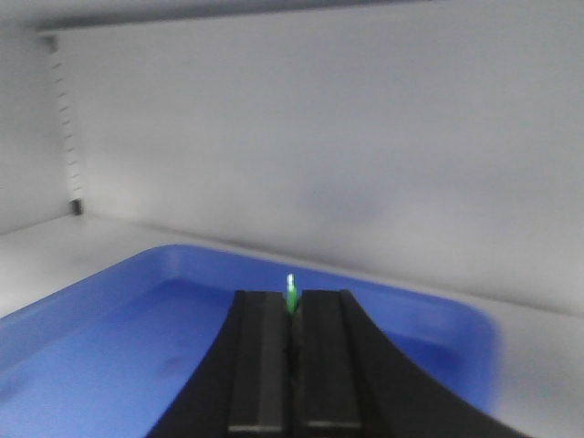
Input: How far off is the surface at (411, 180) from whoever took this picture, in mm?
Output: Looks like 429 mm.
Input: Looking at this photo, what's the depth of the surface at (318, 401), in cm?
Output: Roughly 7.2 cm.
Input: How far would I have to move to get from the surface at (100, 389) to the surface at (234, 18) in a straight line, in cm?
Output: approx 37.1 cm
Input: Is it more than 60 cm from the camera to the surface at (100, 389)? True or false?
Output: false
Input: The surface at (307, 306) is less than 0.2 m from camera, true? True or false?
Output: true
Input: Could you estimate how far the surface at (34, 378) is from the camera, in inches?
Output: Around 12.2 in.
